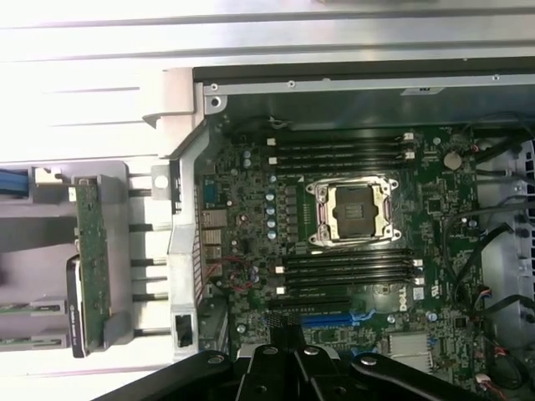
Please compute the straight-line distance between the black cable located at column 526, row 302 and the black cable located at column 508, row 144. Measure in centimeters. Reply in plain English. My estimate is 18.1 centimetres.
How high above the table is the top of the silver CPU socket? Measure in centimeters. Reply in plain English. Its top is 2.1 centimetres up.
